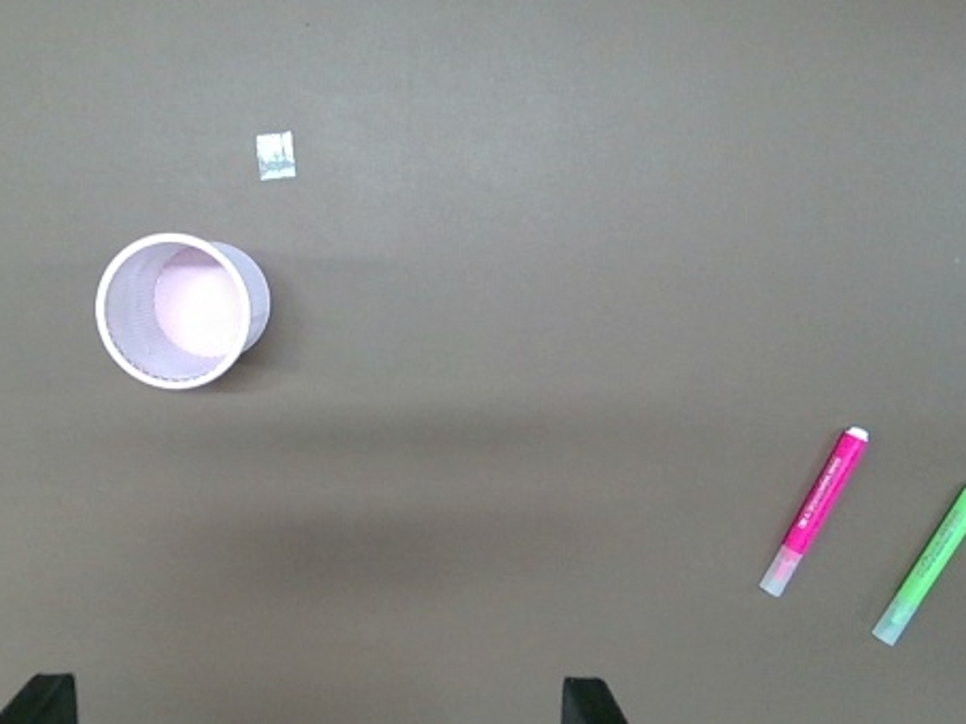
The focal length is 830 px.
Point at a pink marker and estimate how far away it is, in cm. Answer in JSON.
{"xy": [850, 444], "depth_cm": 56.6}
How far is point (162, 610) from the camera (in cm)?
60.9
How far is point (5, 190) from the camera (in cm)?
56.3
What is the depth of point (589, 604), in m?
0.599
